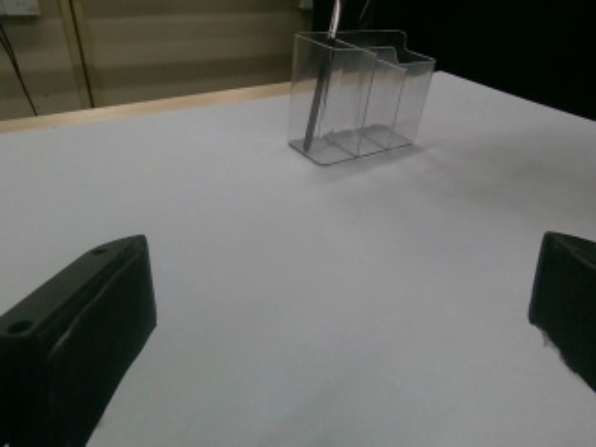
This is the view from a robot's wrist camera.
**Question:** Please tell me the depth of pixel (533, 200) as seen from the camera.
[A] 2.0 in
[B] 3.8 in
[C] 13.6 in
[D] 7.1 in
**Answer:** C

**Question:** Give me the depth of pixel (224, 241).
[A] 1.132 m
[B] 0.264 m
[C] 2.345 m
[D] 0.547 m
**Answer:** B

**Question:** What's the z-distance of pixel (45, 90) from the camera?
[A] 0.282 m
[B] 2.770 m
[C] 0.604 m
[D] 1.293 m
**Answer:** D

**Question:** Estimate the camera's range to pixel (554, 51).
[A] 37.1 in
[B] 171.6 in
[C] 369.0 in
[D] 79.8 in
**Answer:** A

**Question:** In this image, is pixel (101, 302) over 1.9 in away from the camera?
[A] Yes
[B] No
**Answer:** A

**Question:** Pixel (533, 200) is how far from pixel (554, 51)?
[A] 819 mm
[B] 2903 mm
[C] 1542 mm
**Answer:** A

